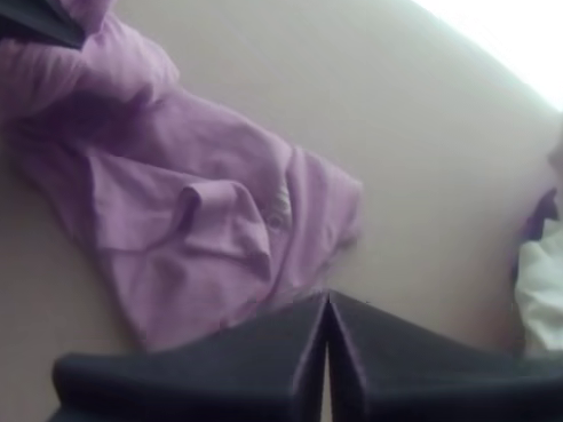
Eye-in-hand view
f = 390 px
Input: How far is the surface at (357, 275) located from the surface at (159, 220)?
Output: 13.9cm
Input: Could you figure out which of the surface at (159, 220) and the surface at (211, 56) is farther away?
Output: the surface at (211, 56)
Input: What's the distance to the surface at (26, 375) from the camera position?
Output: 21.4cm
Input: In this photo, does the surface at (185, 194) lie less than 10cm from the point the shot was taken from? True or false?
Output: false
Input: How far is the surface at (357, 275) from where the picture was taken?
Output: 26.9cm
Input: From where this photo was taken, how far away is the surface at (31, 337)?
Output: 22.5cm
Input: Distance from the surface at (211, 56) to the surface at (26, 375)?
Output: 30.6cm
